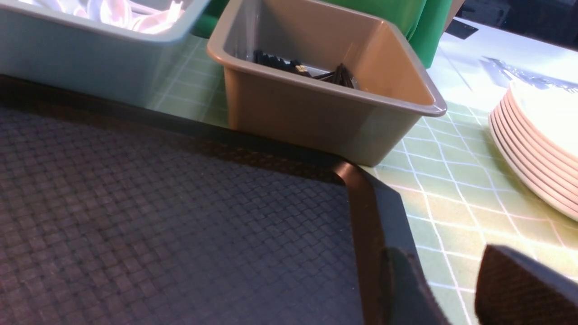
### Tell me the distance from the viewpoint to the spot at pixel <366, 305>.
Approximately 10.1 inches.

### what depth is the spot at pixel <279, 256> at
Depth: 11.0 inches.

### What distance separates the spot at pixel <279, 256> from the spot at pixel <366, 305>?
It comes to 2.6 inches.

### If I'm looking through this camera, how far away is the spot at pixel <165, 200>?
About 12.0 inches.

